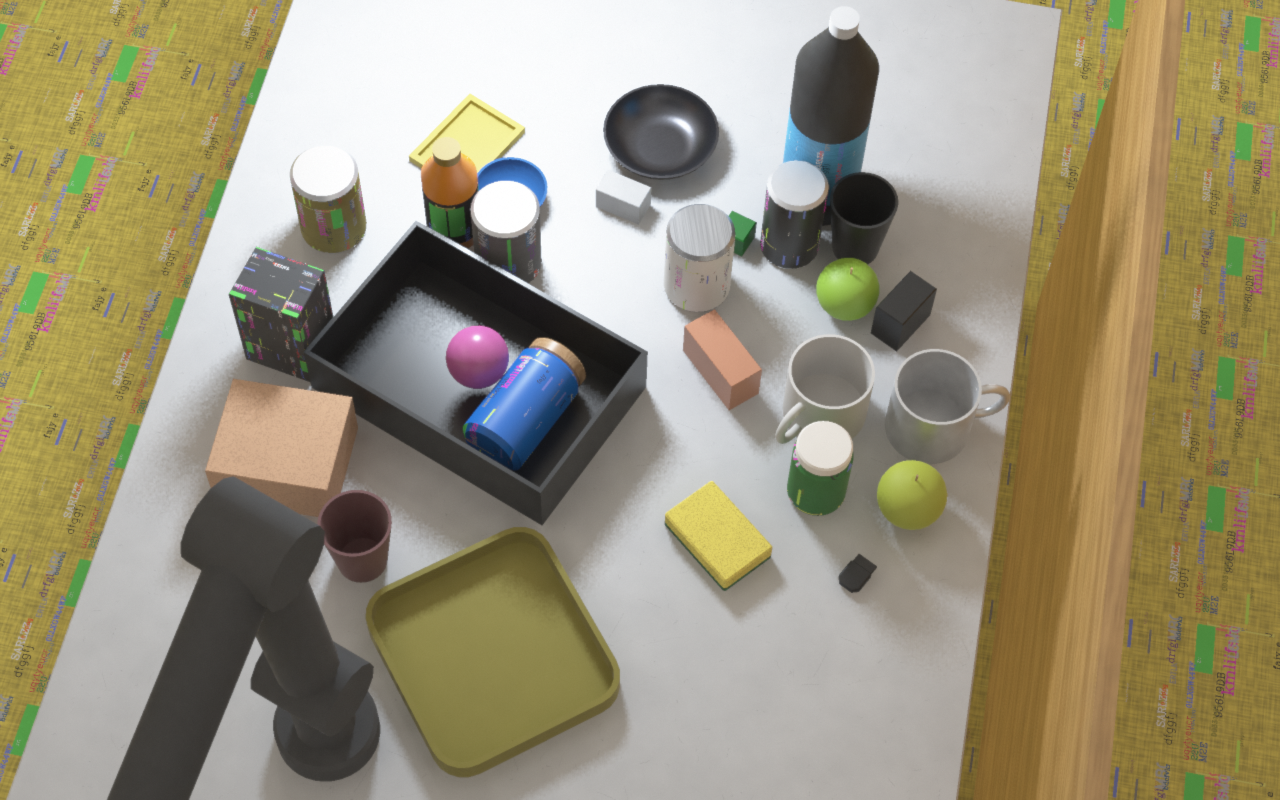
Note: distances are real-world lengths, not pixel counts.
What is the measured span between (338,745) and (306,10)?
3.098 ft

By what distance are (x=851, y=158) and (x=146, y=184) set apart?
1.331 metres

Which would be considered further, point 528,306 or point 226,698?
point 528,306

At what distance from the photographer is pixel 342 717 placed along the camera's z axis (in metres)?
2.023

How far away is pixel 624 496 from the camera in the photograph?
2289 mm

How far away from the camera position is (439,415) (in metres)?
2.329

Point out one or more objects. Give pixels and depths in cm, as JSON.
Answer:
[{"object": "bowl", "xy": [661, 131], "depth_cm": 251.8}, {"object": "can", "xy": [508, 228], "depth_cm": 232.1}]

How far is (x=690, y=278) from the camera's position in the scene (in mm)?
2341

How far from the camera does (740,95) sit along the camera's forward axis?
8.369 feet

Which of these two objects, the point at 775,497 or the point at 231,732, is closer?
the point at 231,732

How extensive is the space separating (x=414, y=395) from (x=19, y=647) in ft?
2.870

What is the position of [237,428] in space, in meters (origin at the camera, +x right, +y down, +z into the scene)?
(-0.414, 0.029, 2.244)

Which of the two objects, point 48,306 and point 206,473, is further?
point 48,306

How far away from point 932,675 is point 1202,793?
2.638 ft

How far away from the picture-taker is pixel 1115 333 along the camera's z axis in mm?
2251

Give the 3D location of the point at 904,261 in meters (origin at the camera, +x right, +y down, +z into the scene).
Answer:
(0.296, -0.155, 2.441)

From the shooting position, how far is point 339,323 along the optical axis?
7.592ft

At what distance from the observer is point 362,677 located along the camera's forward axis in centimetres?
202.0
